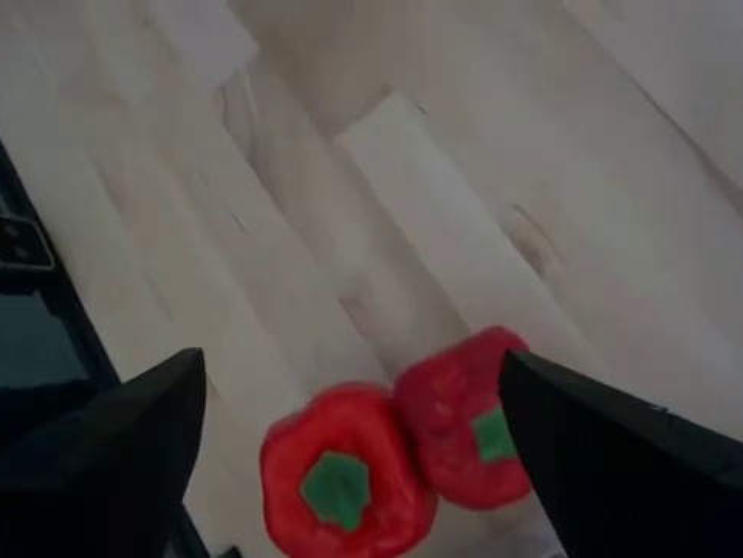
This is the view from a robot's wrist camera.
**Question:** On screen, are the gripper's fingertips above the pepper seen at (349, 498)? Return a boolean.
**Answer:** True.

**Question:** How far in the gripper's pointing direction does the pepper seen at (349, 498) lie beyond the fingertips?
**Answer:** It's 0.062 meters.

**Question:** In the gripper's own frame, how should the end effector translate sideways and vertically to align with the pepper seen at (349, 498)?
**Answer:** The gripper should go 0.005 meters right and 0.095 meters down.

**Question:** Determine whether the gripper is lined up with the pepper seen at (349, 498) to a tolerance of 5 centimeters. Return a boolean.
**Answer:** false

